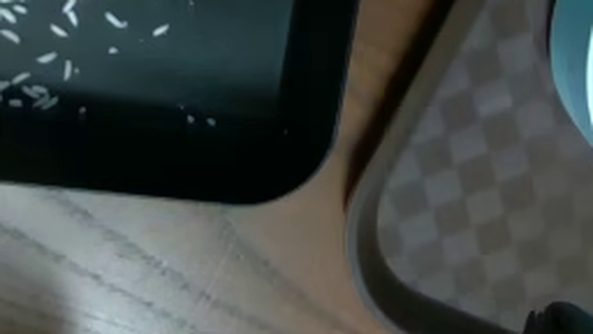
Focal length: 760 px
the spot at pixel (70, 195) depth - 25.2 cm
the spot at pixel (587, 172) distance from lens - 28.0 cm
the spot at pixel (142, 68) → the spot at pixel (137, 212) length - 5.1 cm
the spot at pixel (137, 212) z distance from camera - 25.8 cm
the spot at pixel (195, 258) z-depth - 26.8 cm
